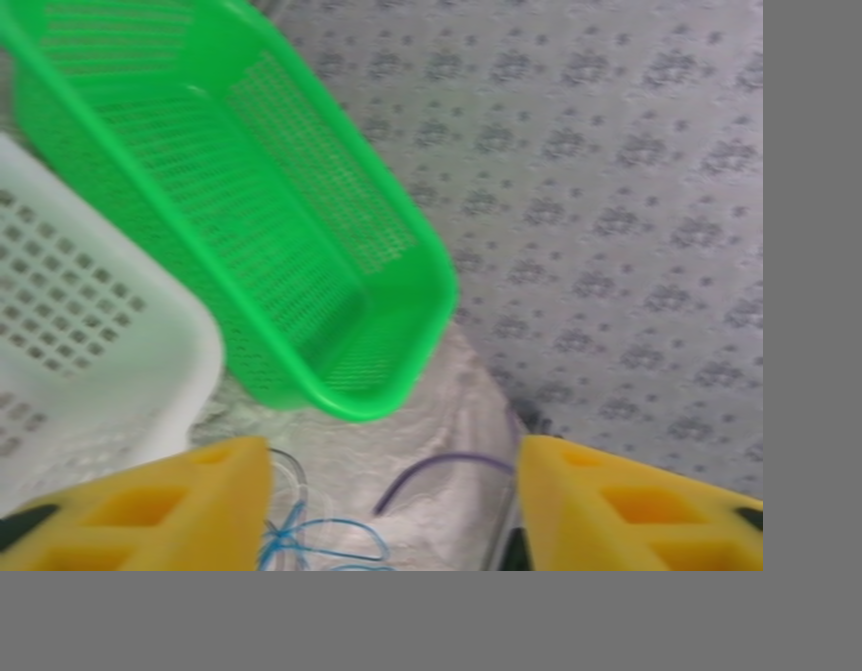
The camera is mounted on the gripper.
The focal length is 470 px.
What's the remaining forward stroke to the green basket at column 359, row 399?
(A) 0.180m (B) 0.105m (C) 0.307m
A

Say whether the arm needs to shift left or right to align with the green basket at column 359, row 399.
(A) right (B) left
B

